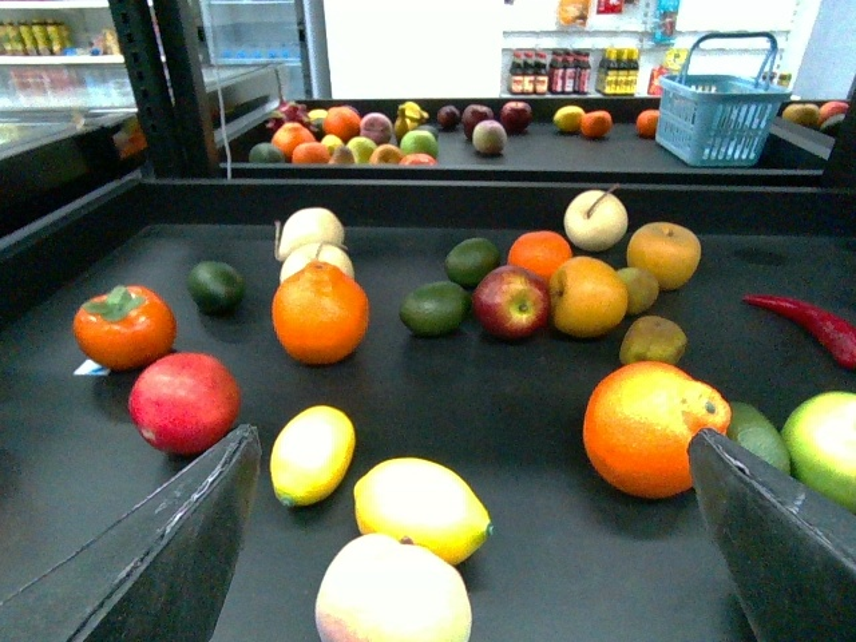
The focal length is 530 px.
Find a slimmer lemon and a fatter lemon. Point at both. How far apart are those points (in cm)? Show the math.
Slimmer lemon: pixel (312, 455), depth ≈ 38.9 cm
Fatter lemon: pixel (419, 508), depth ≈ 33.7 cm
Difference across the image ≈ 8.2 cm
Depth difference = 38.9 − 33.7 = 5.2 cm
Total distance = √(difference across the image² + depth difference²) = √(8.2² + 5.2²) = 9.7 cm
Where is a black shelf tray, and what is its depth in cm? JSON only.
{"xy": [535, 388], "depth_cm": 53.0}
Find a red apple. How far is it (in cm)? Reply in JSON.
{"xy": [186, 401], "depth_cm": 41.6}
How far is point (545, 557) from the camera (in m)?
0.364
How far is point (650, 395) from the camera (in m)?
0.372
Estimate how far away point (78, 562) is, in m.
0.066
